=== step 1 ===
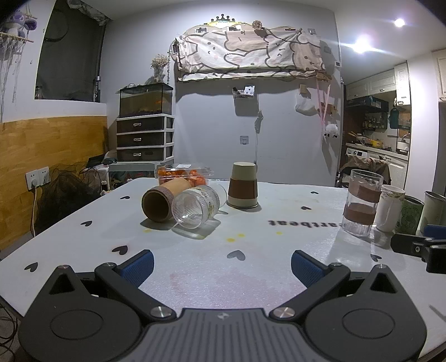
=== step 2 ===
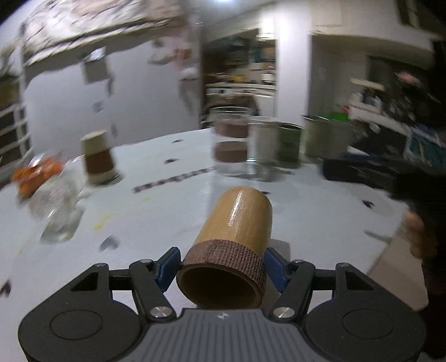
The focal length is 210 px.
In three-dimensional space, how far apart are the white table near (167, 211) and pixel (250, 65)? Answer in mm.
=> 3223 mm
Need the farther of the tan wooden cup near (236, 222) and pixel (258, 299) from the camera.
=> the tan wooden cup near (236, 222)
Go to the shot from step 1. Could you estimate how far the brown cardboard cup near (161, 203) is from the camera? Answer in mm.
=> 419 mm
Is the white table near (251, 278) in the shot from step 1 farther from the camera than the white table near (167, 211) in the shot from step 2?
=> nope
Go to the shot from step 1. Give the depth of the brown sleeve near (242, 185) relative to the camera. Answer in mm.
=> 496 mm
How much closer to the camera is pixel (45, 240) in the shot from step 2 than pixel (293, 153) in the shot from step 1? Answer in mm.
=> 1037 mm
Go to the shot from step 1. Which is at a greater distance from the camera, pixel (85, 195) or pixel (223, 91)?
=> pixel (223, 91)
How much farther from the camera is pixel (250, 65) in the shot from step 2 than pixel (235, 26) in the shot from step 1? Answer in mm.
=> 1673 mm
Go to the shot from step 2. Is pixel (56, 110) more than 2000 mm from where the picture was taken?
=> nope
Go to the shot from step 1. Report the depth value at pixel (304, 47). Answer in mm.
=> 975 mm
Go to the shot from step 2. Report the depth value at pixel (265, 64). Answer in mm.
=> 2272 mm
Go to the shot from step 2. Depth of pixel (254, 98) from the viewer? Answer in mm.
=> 1400 mm
